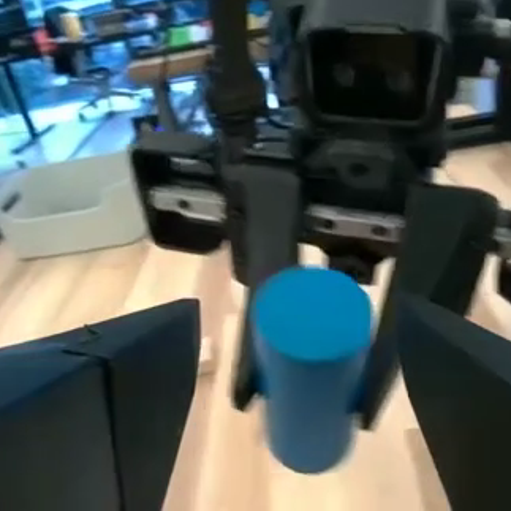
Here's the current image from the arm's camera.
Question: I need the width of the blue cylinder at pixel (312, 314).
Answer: 2.5cm.

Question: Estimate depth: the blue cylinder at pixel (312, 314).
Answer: 12.4cm.

